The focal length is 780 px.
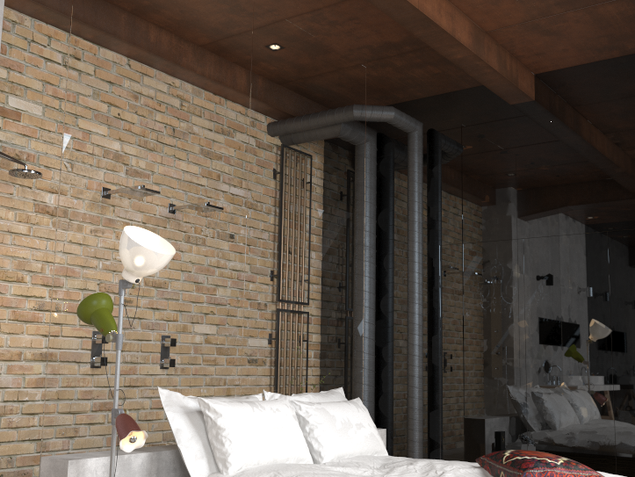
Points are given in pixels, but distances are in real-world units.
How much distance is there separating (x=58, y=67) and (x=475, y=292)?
12.0ft

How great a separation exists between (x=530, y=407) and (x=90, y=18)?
4.26 m

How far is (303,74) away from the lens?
5.65m

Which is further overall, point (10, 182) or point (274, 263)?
point (274, 263)

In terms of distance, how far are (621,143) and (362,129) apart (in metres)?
1.98

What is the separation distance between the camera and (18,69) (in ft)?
16.2

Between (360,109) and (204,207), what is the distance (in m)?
2.05

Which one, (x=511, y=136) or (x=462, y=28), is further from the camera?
(x=511, y=136)

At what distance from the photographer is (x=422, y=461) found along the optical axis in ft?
14.3

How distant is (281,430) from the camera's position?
416cm

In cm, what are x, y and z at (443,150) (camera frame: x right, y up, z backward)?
(111, 77, -686)

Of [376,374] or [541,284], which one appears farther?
[376,374]

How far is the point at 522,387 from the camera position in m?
6.14

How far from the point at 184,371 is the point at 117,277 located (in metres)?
0.72

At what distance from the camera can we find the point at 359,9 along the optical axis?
5354mm

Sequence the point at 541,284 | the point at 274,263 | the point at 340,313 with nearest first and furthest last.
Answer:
the point at 274,263
the point at 340,313
the point at 541,284

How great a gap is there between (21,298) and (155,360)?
1138 millimetres

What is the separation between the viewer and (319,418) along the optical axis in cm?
455

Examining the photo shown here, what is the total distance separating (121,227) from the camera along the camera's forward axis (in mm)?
4159

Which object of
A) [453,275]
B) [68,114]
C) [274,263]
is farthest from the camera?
[453,275]

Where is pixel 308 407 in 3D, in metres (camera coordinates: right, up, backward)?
(-0.05, -1.00, -4.58)

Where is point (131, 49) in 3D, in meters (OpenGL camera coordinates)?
(-1.03, 1.04, -4.32)

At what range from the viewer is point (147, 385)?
4218 mm
